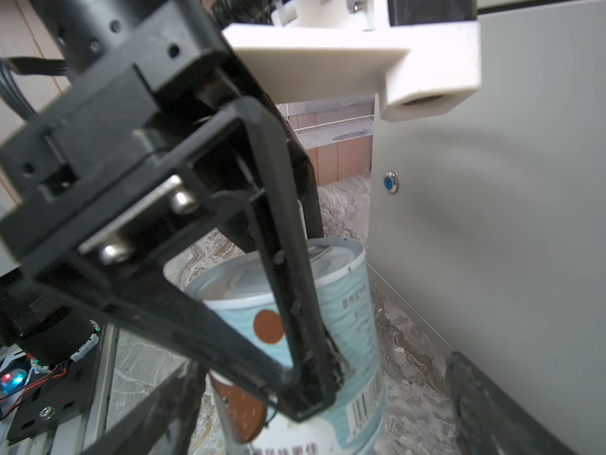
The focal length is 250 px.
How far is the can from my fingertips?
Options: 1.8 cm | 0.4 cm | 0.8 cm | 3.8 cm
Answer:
3.8 cm
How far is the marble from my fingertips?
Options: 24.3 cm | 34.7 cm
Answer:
24.3 cm
